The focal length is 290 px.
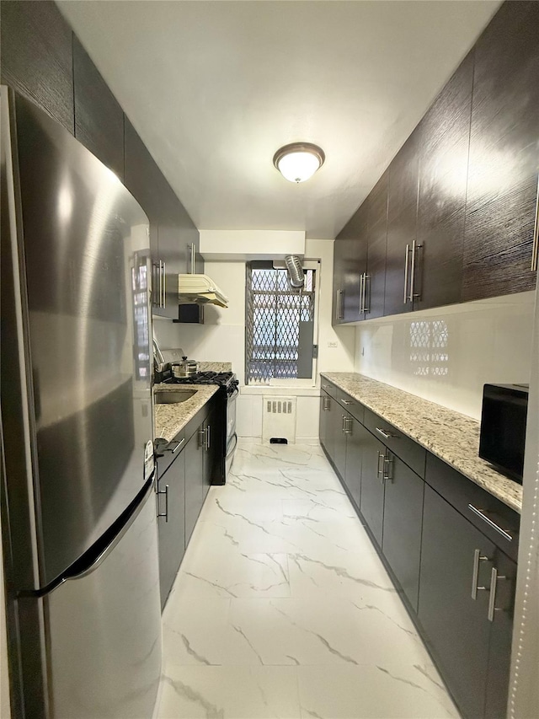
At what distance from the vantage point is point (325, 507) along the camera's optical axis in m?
2.25

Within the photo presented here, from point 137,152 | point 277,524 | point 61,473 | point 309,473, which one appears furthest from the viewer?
point 309,473

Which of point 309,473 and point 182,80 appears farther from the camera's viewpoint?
point 309,473

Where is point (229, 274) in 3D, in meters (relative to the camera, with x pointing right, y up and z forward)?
(-0.49, 1.05, 3.62)

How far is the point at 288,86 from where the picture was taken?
132cm

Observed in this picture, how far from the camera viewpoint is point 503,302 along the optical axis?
4.08ft

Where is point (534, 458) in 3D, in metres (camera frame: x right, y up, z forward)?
(0.62, -0.23, 0.68)

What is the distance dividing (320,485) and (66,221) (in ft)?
8.53

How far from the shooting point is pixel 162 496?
4.11ft

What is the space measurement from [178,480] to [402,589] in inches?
47.5

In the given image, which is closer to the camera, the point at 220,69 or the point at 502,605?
the point at 502,605

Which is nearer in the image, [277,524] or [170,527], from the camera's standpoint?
[170,527]

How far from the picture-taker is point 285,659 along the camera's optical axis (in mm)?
1186

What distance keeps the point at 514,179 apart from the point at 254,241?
2.58 meters

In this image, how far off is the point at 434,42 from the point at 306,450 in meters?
3.24

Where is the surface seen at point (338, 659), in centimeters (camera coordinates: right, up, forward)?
(28, -122, 119)

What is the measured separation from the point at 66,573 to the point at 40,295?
579mm

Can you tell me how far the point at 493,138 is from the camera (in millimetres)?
1018

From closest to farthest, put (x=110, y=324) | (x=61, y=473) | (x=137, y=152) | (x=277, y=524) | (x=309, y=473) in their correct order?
(x=61, y=473)
(x=110, y=324)
(x=137, y=152)
(x=277, y=524)
(x=309, y=473)

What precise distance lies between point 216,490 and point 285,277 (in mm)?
2531

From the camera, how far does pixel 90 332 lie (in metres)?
0.65

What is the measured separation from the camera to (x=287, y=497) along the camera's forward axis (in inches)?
93.6

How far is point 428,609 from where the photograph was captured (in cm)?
116
